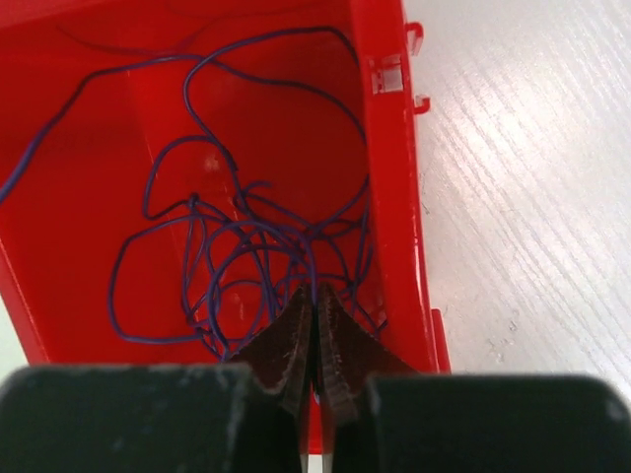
(1) Please report the distance between the lens and point x=163, y=452.
Options: 1.2 inches | 2.0 inches
Solution: 1.2 inches
(2) Can you tell how far point x=234, y=64 is from the camera?
Options: 6.4 inches | 4.3 inches
Solution: 6.4 inches
(3) Give the depth of point x=458, y=386 relative to the camera.
Options: 1.3 inches | 2.0 inches | 0.8 inches | 0.5 inches
Solution: 1.3 inches
(4) Point x=466, y=282 to point x=458, y=386, how far?
Options: 2.0 inches | 10.4 inches | 3.5 inches | 6.0 inches
Solution: 6.0 inches
(5) farther from camera: point x=201, y=26 or point x=185, y=161?
Options: point x=185, y=161 | point x=201, y=26
Solution: point x=185, y=161
